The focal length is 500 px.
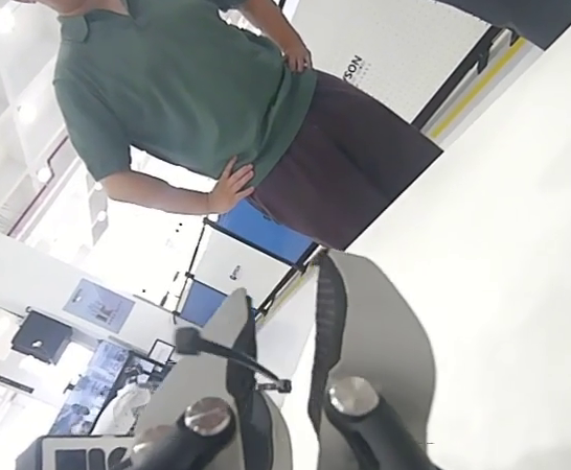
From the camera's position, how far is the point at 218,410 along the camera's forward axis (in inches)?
3.37

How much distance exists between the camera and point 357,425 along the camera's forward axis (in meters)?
0.078

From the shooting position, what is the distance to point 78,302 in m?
3.522

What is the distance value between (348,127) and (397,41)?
1566 mm

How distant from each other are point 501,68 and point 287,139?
60.55 inches

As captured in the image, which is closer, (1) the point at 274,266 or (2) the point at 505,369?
(2) the point at 505,369

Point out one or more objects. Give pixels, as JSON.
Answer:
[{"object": "zip tie", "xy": [188, 343]}]

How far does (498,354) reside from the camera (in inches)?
11.01

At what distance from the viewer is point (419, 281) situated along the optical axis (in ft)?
1.432

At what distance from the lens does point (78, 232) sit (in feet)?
16.199

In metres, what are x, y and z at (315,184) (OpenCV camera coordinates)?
(0.075, -0.104, 1.075)

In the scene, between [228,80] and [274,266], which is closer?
[228,80]

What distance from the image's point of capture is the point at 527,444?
0.222 m

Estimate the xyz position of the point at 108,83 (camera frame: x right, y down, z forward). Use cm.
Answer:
(-34.3, -29.5, 99.3)

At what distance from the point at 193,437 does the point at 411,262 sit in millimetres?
421

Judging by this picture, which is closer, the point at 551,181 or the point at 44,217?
the point at 551,181

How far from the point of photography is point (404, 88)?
8.487ft

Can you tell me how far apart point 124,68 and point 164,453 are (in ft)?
3.337
